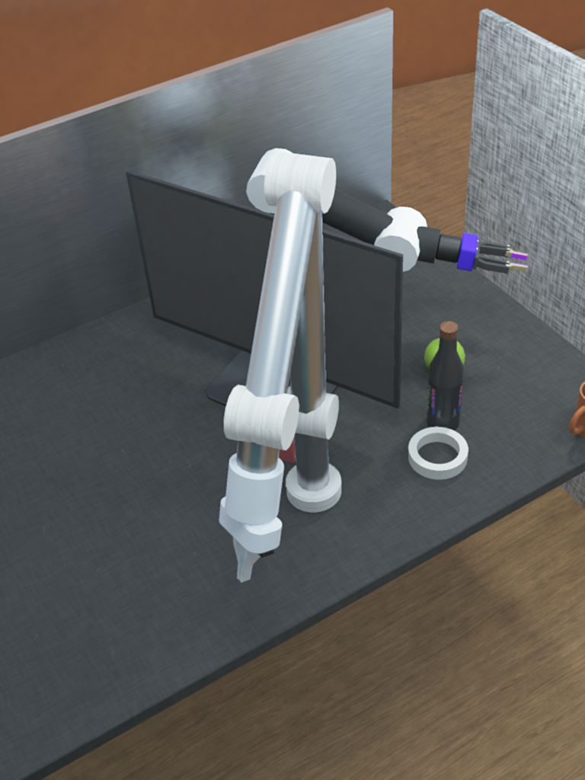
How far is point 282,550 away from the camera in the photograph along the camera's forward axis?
1.74 meters

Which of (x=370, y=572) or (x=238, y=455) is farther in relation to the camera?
(x=370, y=572)

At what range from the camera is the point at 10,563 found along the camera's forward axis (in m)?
1.76

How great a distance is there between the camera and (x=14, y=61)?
3.84 m

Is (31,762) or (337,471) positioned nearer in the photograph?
(31,762)

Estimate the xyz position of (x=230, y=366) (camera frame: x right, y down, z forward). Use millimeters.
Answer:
(-122, -46, 2061)

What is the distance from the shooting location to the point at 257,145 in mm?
2167

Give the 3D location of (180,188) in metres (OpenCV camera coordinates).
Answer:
(-0.193, -0.346, 1.799)

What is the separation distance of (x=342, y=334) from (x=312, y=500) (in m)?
0.29

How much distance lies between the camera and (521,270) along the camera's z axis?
1.92 metres

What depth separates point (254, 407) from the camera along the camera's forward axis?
1.34m

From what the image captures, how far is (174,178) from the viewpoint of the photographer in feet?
6.90

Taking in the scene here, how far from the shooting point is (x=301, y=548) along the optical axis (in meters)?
1.74

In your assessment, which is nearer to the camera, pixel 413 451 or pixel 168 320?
pixel 413 451

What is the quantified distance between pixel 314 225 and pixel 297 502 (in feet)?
1.79

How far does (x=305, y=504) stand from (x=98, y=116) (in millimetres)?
810

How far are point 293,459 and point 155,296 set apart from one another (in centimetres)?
43.4
